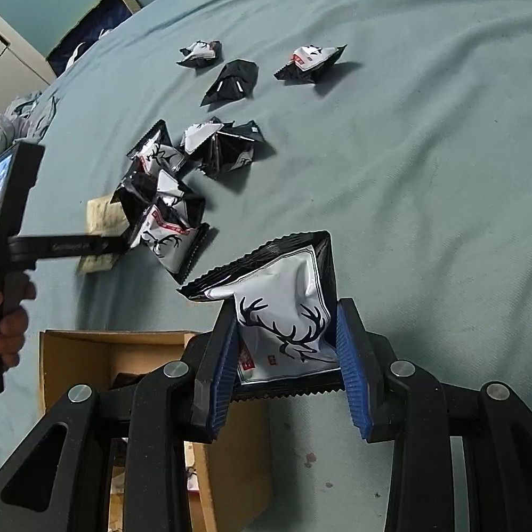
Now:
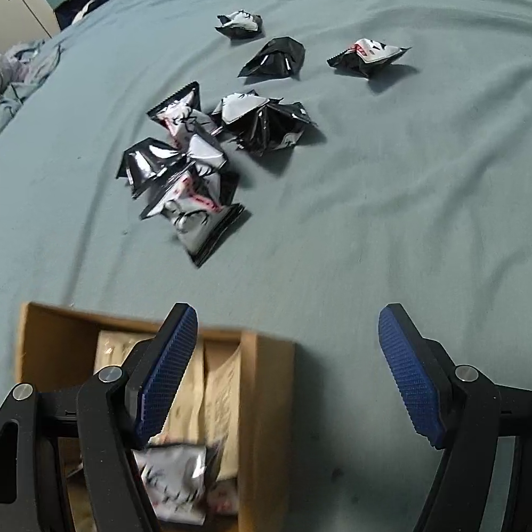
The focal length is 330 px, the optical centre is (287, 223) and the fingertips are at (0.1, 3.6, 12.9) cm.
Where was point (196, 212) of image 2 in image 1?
[167, 238]
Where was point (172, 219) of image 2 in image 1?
[151, 247]
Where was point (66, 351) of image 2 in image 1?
[82, 368]
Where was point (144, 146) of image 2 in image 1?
[130, 183]
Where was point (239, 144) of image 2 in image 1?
[202, 170]
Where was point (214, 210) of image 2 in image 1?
[182, 233]
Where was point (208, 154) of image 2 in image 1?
[171, 187]
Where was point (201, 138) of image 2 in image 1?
[166, 172]
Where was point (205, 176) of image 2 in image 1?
[173, 205]
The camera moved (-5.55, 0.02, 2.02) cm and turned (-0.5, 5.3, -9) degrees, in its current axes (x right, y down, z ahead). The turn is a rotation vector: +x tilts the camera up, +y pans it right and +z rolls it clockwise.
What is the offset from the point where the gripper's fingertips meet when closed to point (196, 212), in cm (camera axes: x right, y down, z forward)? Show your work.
Same point in image 1: (167, 238)
Lens distortion: too large to triangulate
Depth by eye ≈ 21.5 cm
Right of the camera ≈ -6.1 cm
Down from the camera ≈ -0.8 cm
From the fingertips = (right, down, depth) - fingertips = (-6.1, -0.8, 21.5) - (0.1, 3.6, 12.9) = (-6.2, -4.4, 8.6) cm
Between the fingers? no
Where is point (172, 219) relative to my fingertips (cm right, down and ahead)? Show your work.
Same point in image 1: (151, 247)
Lens distortion: too large to triangulate
Depth by eye ≈ 21.9 cm
Right of the camera ≈ -8.0 cm
Down from the camera ≈ -0.3 cm
From the fingertips = (right, down, depth) - fingertips = (-8.0, -0.3, 21.9) - (0.1, 3.6, 12.9) = (-8.1, -3.9, 9.0) cm
Between the fingers? no
